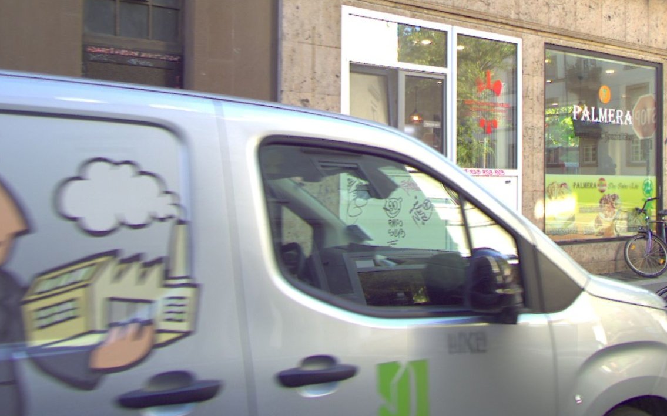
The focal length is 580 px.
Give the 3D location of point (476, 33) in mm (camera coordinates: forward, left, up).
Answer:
(7365, -1860, 2183)

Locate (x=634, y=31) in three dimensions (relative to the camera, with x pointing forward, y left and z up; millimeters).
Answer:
(9040, -4825, 2725)

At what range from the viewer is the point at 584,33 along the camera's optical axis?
8.35 metres

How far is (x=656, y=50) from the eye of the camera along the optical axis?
9.28 meters

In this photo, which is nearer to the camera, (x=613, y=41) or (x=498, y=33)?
(x=498, y=33)

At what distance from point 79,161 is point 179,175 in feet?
0.80

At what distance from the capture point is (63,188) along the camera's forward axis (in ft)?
4.55

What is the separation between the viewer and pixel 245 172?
161cm

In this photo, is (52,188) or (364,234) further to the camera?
(364,234)

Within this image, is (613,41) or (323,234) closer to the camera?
(323,234)

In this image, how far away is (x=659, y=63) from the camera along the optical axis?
30.8 feet

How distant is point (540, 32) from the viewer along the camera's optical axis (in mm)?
7986

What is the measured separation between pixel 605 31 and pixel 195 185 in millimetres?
8756

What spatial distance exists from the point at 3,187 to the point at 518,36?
24.5 feet

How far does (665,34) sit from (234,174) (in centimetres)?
1022

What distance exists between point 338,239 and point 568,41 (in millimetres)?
6410

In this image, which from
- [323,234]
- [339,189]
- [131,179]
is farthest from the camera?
[323,234]

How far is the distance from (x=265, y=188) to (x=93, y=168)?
452 millimetres

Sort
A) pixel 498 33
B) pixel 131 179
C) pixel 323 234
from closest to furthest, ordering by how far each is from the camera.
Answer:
pixel 131 179 < pixel 323 234 < pixel 498 33

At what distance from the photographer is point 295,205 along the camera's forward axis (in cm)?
326

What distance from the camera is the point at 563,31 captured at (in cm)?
820

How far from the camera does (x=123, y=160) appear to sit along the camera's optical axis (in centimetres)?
139

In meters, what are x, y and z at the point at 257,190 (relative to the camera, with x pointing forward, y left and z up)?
(1.60, 0.21, 0.05)
